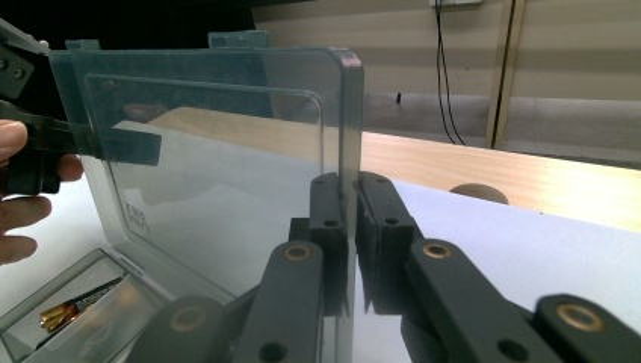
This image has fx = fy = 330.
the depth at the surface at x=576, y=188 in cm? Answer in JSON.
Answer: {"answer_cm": 27.5}
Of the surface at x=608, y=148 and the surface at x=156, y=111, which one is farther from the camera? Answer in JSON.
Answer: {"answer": "surface at x=608, y=148"}
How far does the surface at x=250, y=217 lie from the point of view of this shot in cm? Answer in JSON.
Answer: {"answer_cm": 16.0}
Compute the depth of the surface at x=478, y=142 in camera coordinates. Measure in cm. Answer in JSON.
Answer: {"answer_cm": 148.3}
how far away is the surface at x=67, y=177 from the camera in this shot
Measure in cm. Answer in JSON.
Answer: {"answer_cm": 23.0}
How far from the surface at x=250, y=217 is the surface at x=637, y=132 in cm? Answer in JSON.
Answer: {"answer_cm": 175.7}
